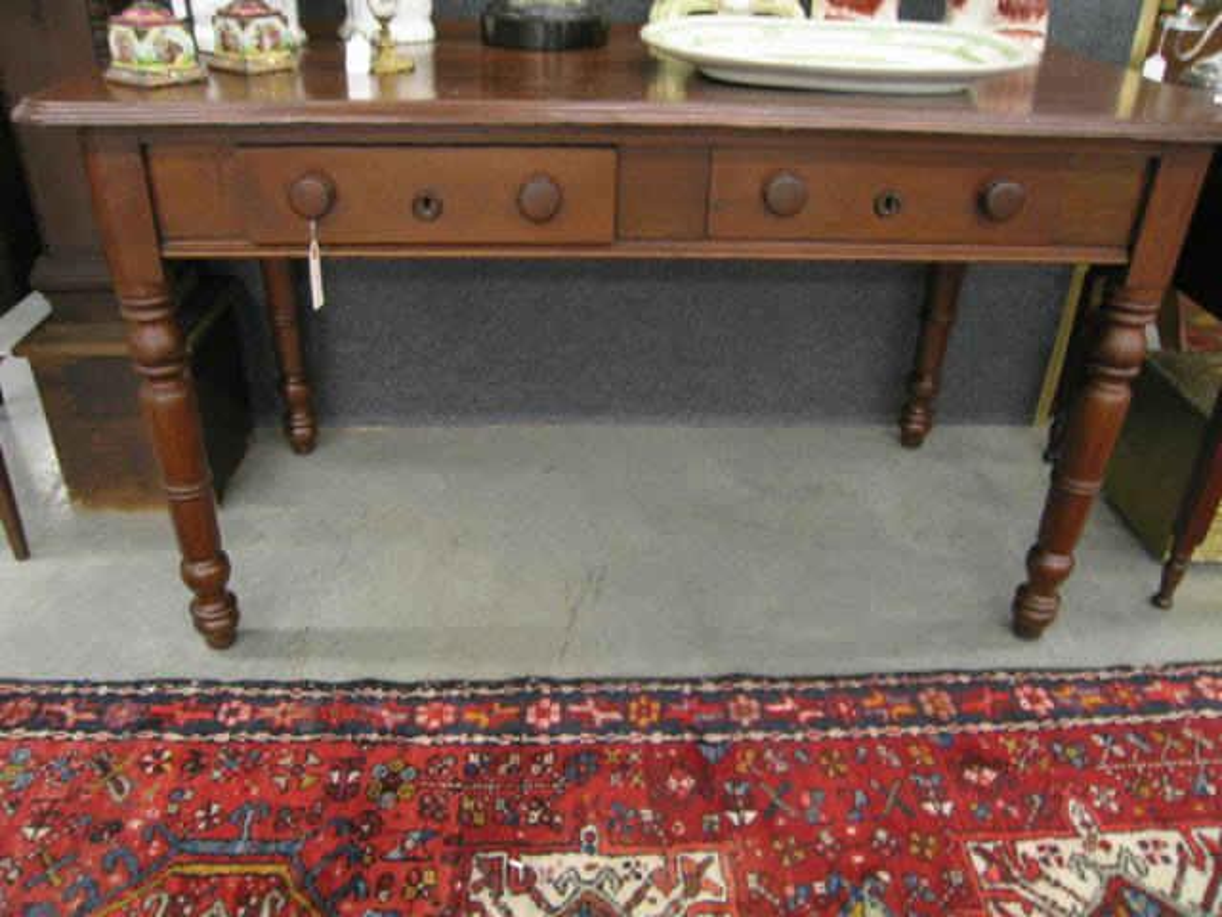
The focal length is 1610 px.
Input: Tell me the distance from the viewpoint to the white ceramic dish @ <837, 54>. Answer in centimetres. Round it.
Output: Approx. 202 cm.
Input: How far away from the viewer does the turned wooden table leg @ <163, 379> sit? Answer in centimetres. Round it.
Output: Approx. 192 cm.
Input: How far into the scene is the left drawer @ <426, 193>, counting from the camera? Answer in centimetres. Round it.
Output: Approx. 183 cm.
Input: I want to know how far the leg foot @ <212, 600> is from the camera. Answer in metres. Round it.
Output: Approx. 2.09 m.
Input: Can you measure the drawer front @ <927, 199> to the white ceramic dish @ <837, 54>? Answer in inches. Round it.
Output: Approx. 11 in.
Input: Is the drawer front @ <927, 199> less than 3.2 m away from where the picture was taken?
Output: Yes.
